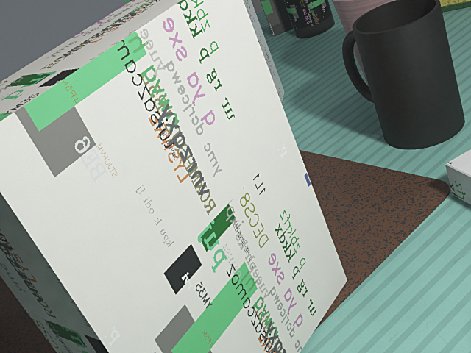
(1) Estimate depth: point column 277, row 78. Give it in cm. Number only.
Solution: 67.5
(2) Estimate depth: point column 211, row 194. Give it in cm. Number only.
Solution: 29.0
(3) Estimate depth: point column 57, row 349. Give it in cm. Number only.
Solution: 29.2
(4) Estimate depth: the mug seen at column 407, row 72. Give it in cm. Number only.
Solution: 45.7
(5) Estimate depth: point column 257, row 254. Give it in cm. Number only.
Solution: 31.9
